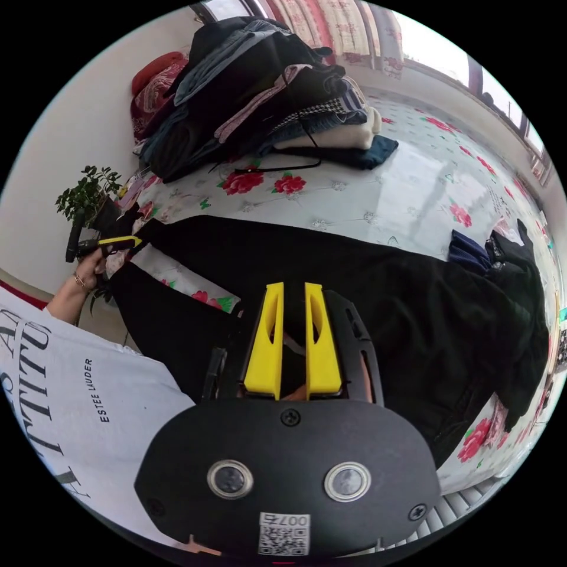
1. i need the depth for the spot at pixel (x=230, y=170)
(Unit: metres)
It's 0.481 metres away.
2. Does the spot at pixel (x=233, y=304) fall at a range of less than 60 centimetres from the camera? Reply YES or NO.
YES
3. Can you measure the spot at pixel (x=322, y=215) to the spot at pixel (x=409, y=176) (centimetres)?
Roughly 32.3 centimetres.
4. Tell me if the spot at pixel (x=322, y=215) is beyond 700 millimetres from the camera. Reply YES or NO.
NO
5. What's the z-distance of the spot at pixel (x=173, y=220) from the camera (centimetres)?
Maybe 47.4 centimetres.
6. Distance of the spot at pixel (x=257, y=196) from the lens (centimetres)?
Roughly 41.2 centimetres.
